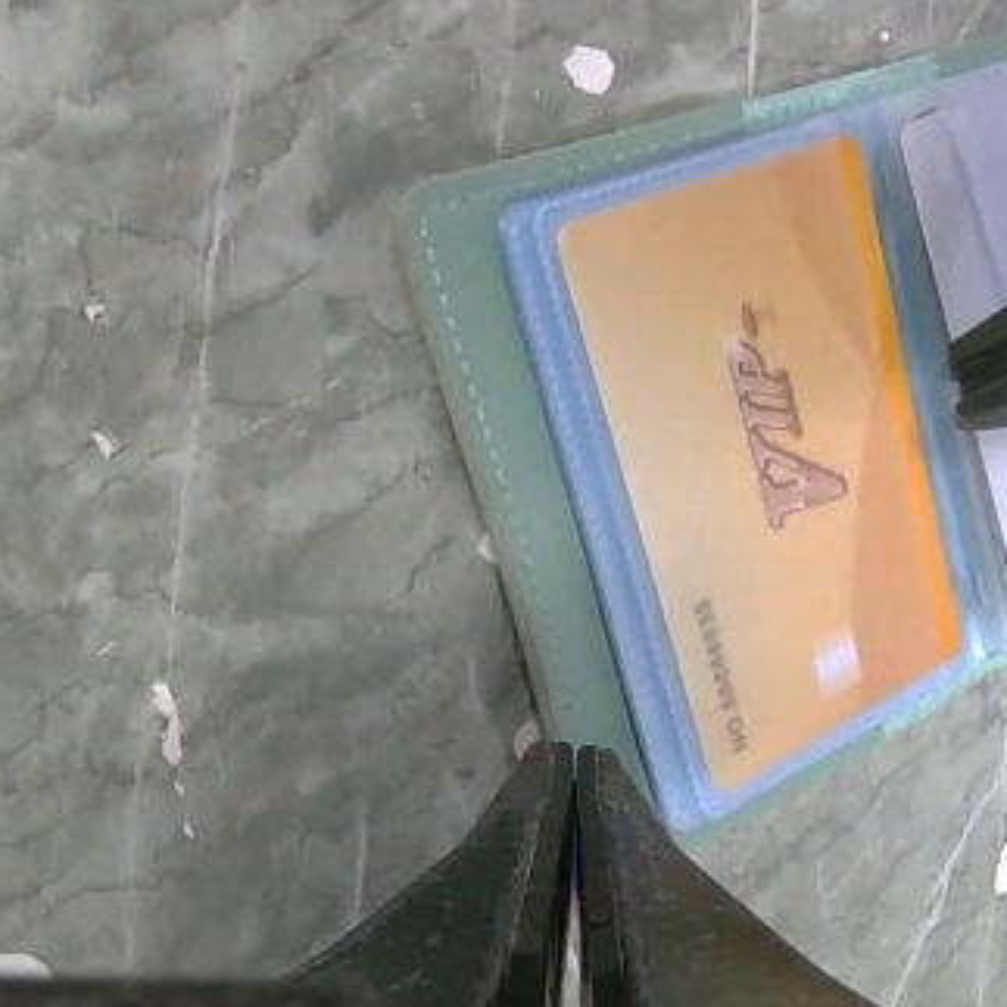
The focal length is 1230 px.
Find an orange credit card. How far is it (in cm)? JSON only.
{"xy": [734, 310], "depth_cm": 17.5}
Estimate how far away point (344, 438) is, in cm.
16.0
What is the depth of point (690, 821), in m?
0.187
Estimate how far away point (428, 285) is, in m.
0.155
